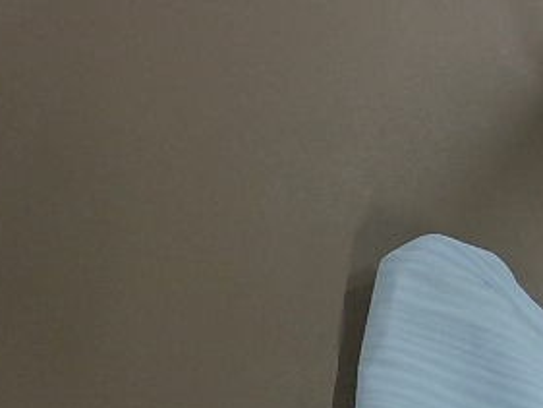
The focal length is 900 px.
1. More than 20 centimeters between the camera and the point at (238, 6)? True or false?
true
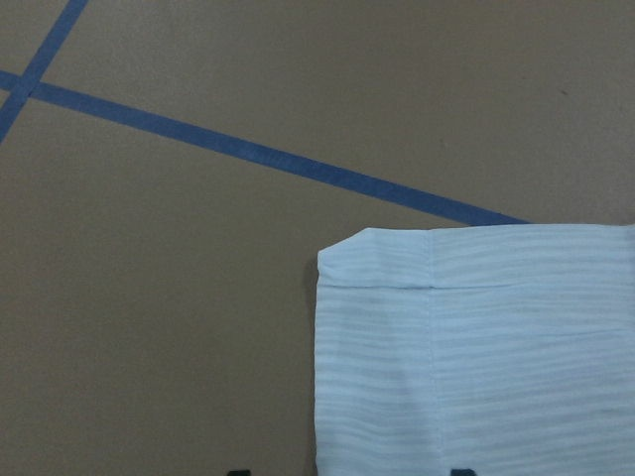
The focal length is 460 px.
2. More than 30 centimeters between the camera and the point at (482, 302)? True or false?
false
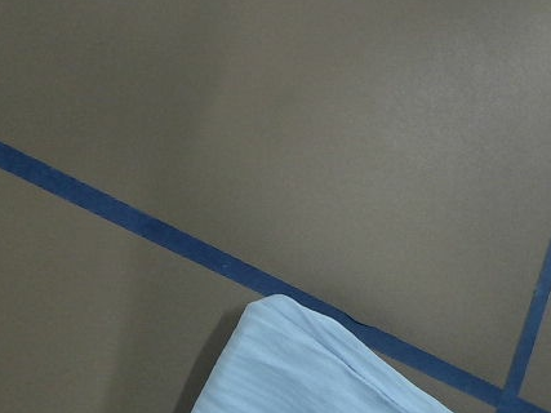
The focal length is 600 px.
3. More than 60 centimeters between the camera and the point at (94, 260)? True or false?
false
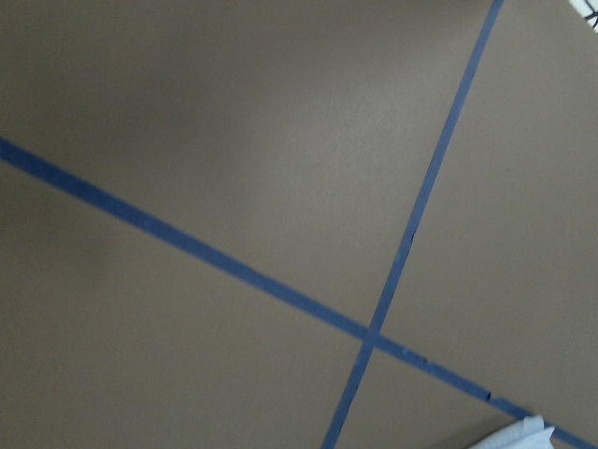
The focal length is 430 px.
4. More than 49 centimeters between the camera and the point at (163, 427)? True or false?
false
